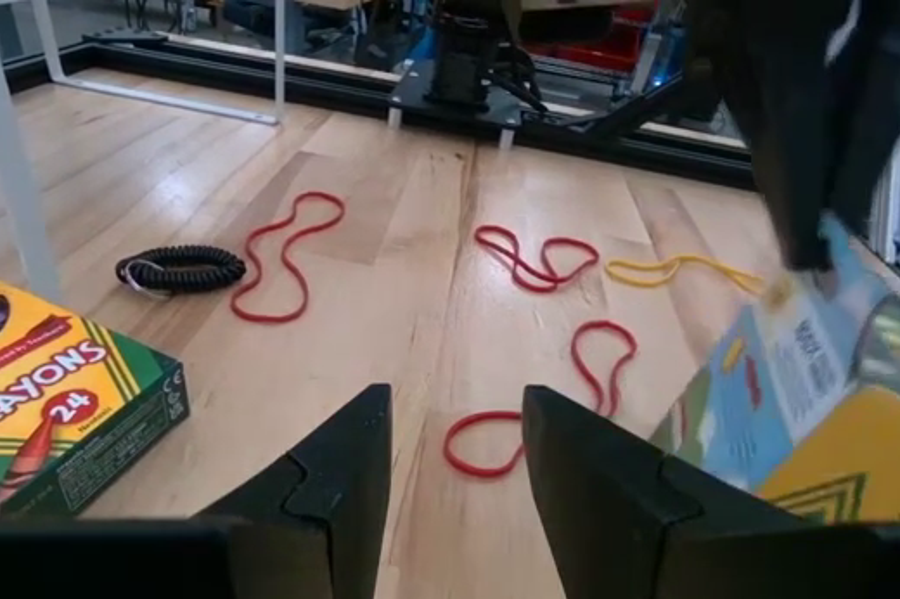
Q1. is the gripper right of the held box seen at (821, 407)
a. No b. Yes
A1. a

